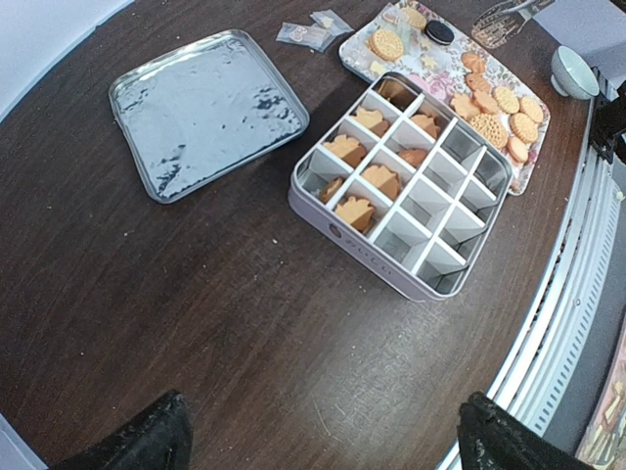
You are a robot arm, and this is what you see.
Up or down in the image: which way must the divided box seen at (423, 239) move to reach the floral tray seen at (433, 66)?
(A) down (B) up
B
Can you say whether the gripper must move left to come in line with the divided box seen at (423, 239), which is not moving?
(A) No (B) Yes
A
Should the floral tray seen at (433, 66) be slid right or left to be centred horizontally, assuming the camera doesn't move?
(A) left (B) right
A
